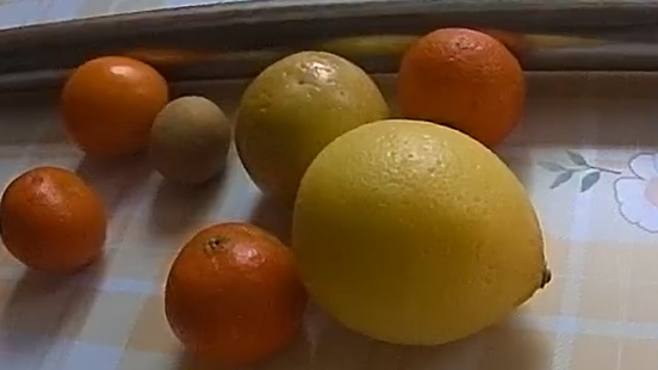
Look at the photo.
<question>Hey, can you tell me if the large lemon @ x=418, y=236 is wider than 0.04 m?
1) No 2) Yes</question>
<answer>2</answer>
<question>To get to the long metal tube, what vertical direction in the photo does the large lemon need to move in?
1) down 2) up</question>
<answer>2</answer>
<question>Toward which side of the frame must the long metal tube be moved to get to the large lemon? Select left or right.
1) right 2) left</question>
<answer>2</answer>
